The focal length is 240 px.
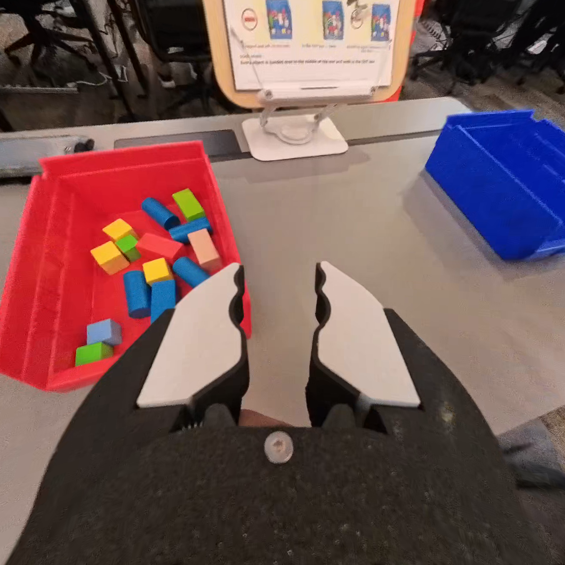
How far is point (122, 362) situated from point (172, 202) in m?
0.410

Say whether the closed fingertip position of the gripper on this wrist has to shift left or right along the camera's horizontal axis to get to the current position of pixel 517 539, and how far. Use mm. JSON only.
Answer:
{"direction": "right", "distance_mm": 41}

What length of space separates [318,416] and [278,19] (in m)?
0.553

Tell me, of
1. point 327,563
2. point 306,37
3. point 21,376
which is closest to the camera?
point 327,563

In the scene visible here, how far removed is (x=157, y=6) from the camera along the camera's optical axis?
1.163 m

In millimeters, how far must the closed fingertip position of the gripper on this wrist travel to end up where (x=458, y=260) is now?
404

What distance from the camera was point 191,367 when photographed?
0.070 meters

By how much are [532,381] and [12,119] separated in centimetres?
287.2

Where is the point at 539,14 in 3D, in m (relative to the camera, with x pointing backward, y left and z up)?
(-2.371, -2.571, 2.683)

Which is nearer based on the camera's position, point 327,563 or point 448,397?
point 327,563

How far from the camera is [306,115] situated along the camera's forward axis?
601 mm

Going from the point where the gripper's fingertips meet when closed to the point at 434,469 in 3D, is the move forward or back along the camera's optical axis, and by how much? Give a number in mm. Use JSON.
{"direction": "back", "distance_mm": 97}

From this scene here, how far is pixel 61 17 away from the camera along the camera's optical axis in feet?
7.623

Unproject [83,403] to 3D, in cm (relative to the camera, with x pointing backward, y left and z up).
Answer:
(-6.1, 5.1, -3.1)

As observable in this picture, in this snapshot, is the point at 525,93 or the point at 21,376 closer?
the point at 21,376

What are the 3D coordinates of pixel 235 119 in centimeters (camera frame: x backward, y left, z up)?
(-58.1, 11.5, 40.0)

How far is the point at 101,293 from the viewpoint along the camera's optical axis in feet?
1.087

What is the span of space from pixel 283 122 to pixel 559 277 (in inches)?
24.68

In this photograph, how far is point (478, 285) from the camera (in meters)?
0.385

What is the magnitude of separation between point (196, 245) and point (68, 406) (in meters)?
0.238

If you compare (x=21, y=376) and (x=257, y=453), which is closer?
(x=257, y=453)

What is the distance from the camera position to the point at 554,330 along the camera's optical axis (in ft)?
1.157

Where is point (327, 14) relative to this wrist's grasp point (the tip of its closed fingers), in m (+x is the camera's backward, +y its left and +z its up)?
(-0.221, -0.071, 0.402)

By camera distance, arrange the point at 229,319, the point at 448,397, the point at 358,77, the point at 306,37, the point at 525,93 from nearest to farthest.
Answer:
the point at 448,397
the point at 229,319
the point at 306,37
the point at 358,77
the point at 525,93

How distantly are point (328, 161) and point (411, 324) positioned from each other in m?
0.382

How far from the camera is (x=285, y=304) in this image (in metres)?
0.345

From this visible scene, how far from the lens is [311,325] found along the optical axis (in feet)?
1.089
